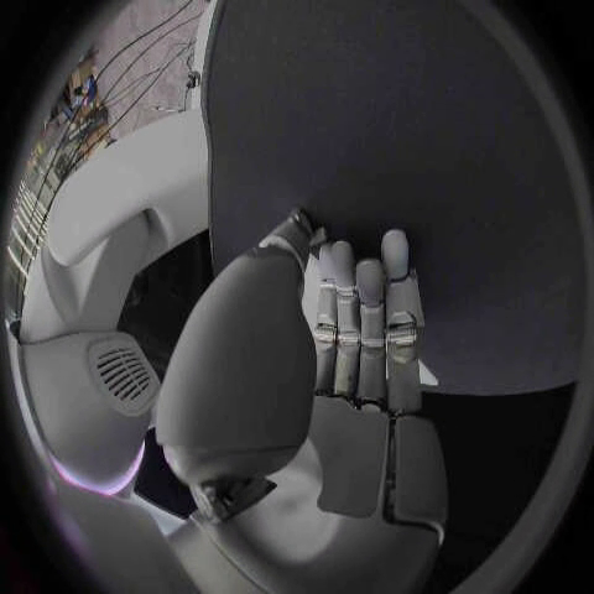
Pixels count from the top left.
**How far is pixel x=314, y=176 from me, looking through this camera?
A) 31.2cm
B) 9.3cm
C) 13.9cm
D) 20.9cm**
B

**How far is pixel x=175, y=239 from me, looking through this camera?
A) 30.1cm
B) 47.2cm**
A

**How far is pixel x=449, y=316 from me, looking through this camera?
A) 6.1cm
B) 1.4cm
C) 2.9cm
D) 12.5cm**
D

